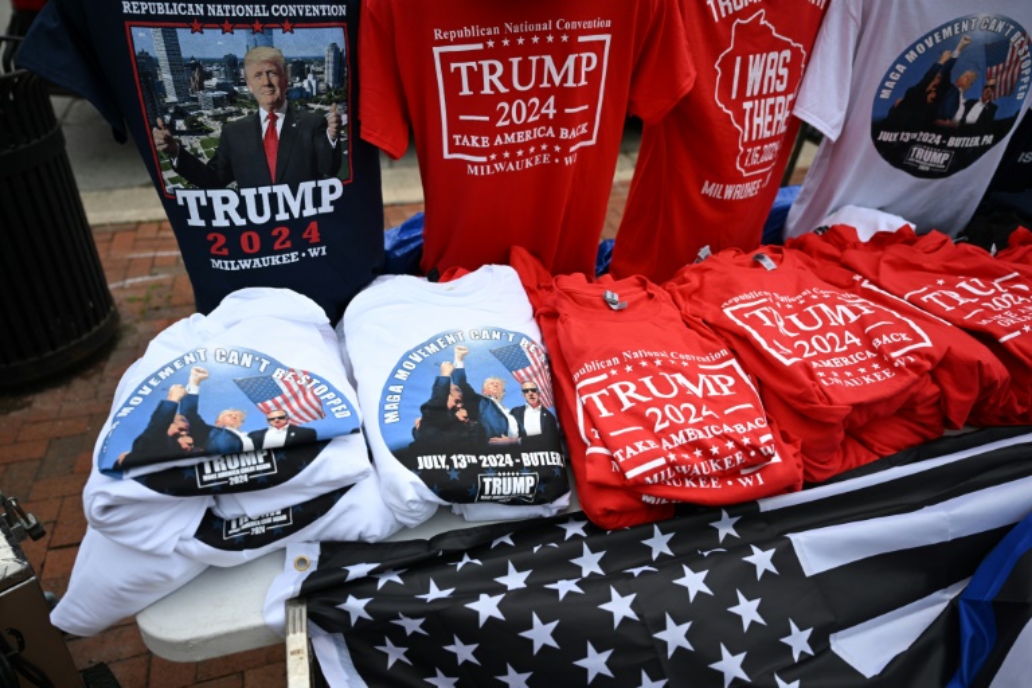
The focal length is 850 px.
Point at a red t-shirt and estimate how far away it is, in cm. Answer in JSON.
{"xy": [819, 356], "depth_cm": 128.2}
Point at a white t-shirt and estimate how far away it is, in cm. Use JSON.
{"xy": [421, 415], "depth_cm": 118.4}
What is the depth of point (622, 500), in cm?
117.6
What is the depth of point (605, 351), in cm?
124.1
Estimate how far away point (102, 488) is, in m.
1.012
